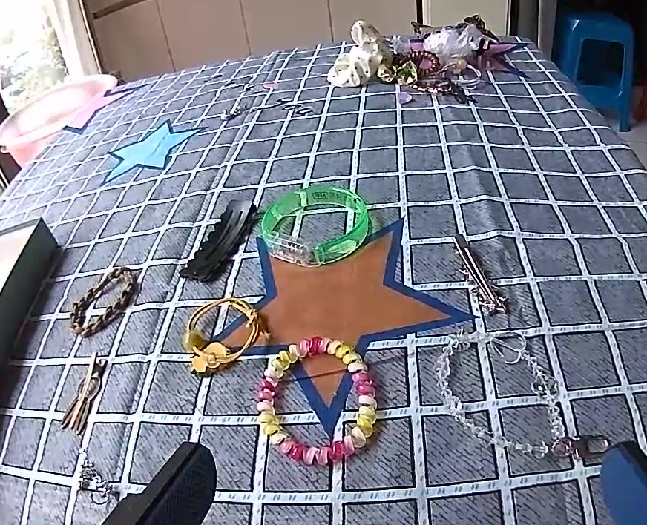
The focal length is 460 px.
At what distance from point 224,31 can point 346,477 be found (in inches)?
61.64

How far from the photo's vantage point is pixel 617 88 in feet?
4.33

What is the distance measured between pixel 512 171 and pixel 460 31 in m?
0.27

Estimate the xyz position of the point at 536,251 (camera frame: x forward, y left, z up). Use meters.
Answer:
(0.281, -0.141, 0.010)

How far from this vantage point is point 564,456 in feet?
0.59

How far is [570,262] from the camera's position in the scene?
26.9 centimetres

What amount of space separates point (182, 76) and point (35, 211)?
35.0cm

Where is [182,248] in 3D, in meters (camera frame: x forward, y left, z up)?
(0.344, 0.110, 0.012)

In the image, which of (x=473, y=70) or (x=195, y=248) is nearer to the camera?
(x=195, y=248)

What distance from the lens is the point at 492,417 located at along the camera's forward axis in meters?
0.20

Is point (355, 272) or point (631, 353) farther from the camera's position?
point (355, 272)

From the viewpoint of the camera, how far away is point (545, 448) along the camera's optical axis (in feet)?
0.61

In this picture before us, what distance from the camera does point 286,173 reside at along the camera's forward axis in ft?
1.30

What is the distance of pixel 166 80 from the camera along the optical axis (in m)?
0.70

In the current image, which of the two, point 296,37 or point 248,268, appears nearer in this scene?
point 248,268

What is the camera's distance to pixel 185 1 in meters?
1.33

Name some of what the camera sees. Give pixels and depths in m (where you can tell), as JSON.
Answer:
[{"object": "blue stool", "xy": [596, 56], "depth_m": 1.302}, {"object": "white cabinet", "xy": [249, 4], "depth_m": 1.353}, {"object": "table", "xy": [494, 522], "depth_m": 0.167}, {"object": "pink-and-yellow bead bracelet", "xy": [319, 400]}, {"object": "green bangle", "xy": [315, 221]}]

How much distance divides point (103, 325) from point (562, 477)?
0.30 m
